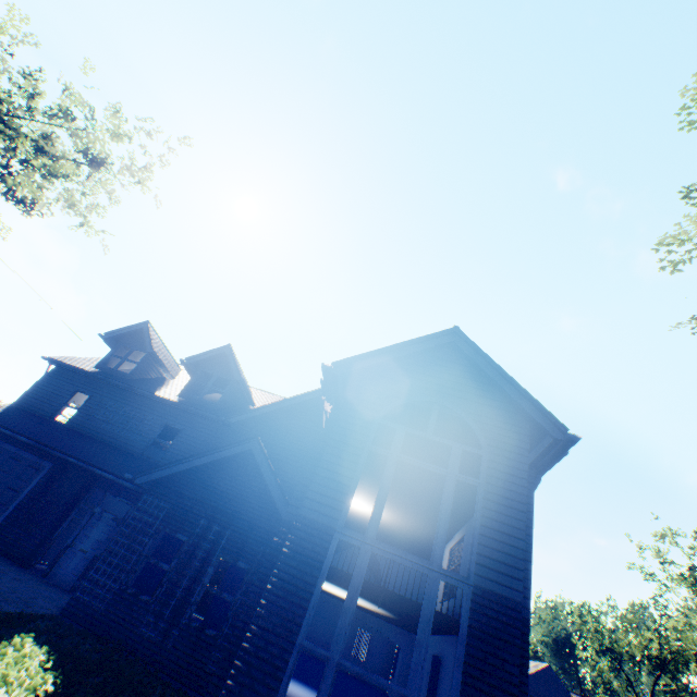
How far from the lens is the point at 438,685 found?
434 inches

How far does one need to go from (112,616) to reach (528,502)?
10549 millimetres

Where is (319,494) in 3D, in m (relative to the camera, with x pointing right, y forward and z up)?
(-0.58, 6.99, -2.94)

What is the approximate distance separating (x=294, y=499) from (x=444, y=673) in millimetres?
8120

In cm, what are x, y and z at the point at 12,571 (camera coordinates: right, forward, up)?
(-1024, 1062, -679)

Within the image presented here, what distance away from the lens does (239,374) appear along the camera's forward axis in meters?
16.0

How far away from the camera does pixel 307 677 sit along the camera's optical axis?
15664 millimetres

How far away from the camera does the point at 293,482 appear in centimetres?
1322

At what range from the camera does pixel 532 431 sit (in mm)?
7906

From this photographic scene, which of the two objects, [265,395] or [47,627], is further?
[265,395]

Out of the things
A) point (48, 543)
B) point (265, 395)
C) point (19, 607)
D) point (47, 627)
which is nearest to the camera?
point (47, 627)

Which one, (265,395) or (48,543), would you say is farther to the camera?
(265,395)

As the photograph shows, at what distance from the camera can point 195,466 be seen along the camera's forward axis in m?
10.7

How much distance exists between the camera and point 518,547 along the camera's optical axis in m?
6.33

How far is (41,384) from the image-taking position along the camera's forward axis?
16.4m

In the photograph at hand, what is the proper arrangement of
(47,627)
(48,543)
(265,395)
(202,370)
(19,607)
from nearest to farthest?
1. (47,627)
2. (19,607)
3. (48,543)
4. (202,370)
5. (265,395)

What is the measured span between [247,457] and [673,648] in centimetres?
7234

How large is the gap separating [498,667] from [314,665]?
20544 millimetres

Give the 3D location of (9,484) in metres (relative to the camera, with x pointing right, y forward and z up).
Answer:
(-13.14, 13.50, -5.25)

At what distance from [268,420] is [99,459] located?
6259mm

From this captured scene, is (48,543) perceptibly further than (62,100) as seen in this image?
No

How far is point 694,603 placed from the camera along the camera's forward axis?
75.7m

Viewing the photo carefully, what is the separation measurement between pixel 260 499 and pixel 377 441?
3903 millimetres
